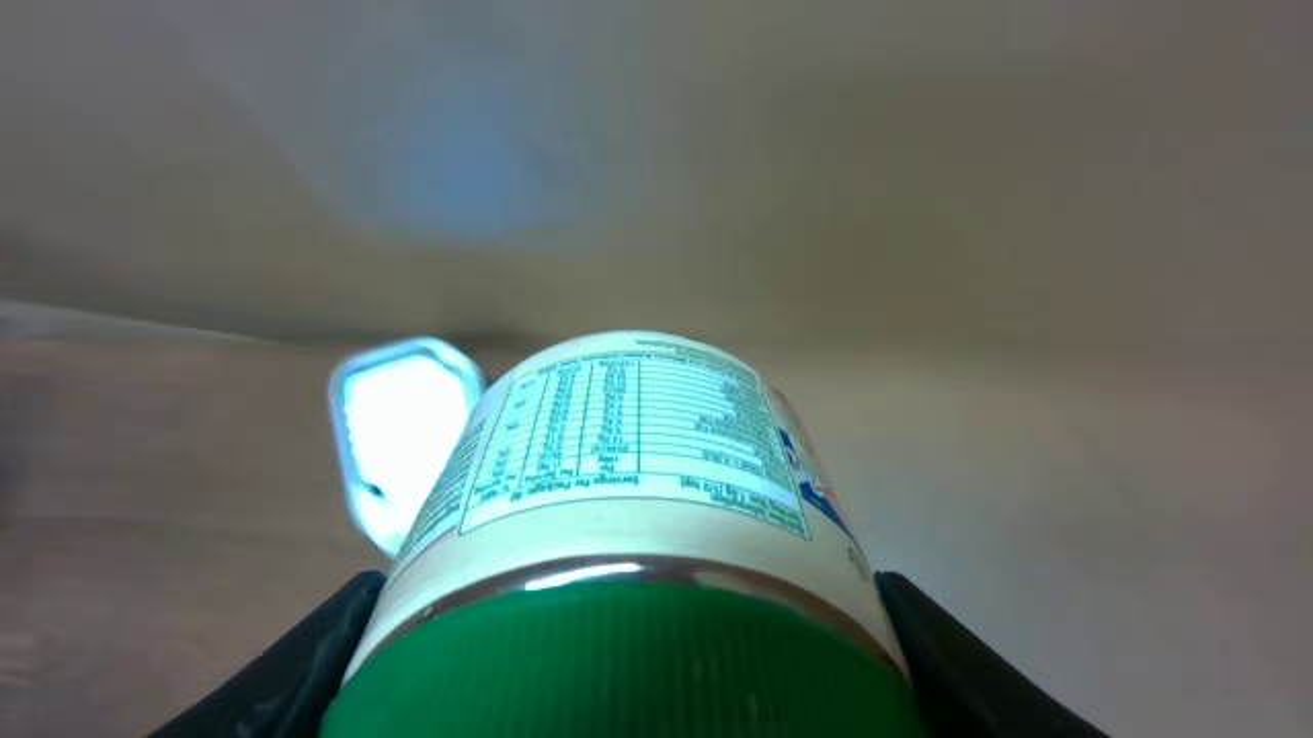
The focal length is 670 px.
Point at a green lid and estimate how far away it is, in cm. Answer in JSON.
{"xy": [604, 657], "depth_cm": 5.7}
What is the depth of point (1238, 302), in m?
0.351
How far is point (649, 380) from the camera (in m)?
0.092
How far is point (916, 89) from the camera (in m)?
0.268
